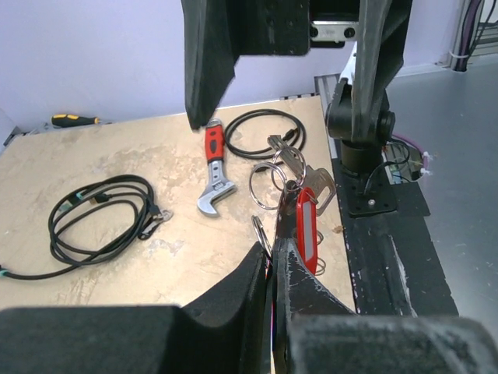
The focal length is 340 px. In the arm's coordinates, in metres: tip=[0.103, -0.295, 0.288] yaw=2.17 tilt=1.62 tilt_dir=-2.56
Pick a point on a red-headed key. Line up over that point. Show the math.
Red-headed key: at (306, 231)
Where the gripper would land: below the image
Offset right in the image ~ 0.012 m
Offset up in the image ~ 0.021 m
Image right, in the arm's axes = (cos(yaw), sin(yaw)) = (cos(2.17), sin(2.17)) = (-0.564, 0.826)
Image up, in the arm's axes = (-sin(yaw), cos(yaw)) = (-0.826, -0.564)
Move = offset right * image right + offset up * image up = 0.012 * (-0.564, 0.826) + 0.021 * (-0.826, -0.564) = (-0.024, -0.002) m
New position = tip + move = (0.103, -0.295) + (-0.024, -0.002) = (0.079, -0.297) m
Distance to move = sqrt((-0.024)**2 + (-0.002)**2) = 0.024 m
Lined up before the move (within 0.02 m)? 0.024 >= 0.02, so no
